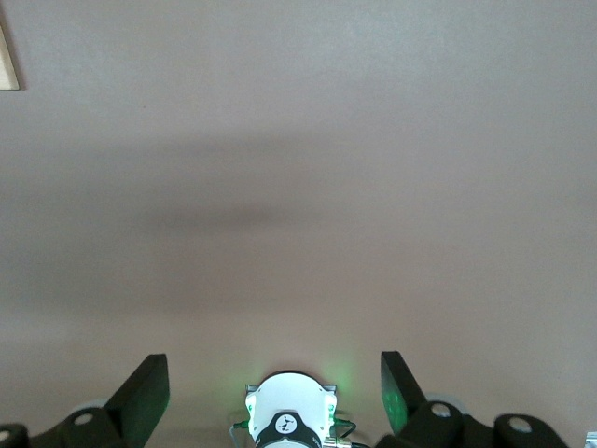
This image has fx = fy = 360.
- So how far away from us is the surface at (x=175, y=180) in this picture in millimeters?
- 587 mm
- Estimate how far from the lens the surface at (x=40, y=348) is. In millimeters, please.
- 719 mm
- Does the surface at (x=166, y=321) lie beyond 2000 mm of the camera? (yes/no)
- No
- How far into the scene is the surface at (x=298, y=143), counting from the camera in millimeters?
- 561 mm
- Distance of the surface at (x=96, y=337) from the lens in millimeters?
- 707 mm
